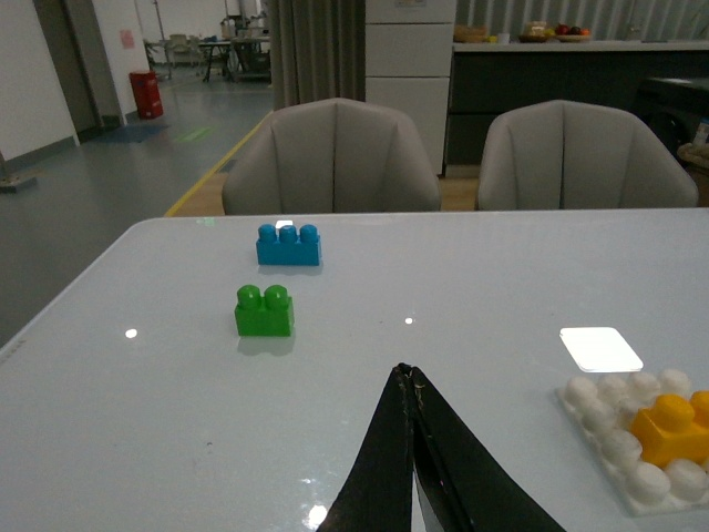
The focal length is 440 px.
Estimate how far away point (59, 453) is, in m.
0.395
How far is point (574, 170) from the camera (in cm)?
102.0
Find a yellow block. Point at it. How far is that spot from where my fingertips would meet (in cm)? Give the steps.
Where the fingertips would meet: pixel (393, 365), depth ≈ 10.2 cm
Yellow block: pixel (670, 429), depth ≈ 33.7 cm
Forward = object depth - fingertip depth = 33.7 - 10.2 = 23.5 cm
Right of the fingertips ≈ 23.4 cm
Down from the fingertips ≈ 9.9 cm
Distance = √(forward² + right² + down²) = √(23.5² + 23.4² + 9.9²) = 34.6 cm
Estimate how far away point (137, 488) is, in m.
0.362
